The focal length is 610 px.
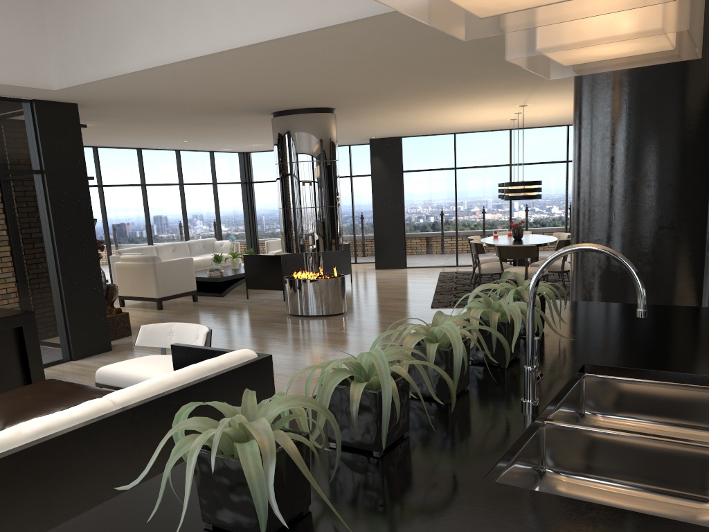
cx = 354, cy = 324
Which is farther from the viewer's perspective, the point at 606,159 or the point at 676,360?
the point at 606,159

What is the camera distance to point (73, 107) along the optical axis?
6508mm

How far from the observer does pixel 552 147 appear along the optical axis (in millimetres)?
12181

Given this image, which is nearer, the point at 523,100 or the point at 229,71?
the point at 229,71

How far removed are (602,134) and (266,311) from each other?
6202 millimetres

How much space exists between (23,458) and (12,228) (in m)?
4.65

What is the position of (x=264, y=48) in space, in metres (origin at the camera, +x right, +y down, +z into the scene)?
(-0.68, -2.07, 4.59)

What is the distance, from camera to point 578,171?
375cm

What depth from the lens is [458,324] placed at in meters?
1.73

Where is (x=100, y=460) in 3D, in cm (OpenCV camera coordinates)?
(-109, 58, 262)

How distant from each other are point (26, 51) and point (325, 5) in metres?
3.14

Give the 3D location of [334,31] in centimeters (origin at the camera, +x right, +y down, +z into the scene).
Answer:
(-14, -203, 423)

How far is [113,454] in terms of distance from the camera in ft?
8.77

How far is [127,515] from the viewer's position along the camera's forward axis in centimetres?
114

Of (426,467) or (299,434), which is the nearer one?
(299,434)

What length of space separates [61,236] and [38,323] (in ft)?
3.13

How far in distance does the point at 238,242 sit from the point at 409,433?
44.7ft

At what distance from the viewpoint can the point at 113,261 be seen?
37.6 feet

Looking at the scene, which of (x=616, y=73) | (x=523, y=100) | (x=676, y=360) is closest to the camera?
(x=676, y=360)

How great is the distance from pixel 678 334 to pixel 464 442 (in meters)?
1.27

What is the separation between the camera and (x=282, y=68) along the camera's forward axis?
17.5 ft

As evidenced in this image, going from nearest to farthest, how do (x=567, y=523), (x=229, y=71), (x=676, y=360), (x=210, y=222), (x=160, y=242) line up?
(x=567, y=523), (x=676, y=360), (x=229, y=71), (x=160, y=242), (x=210, y=222)

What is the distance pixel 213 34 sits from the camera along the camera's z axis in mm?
4625
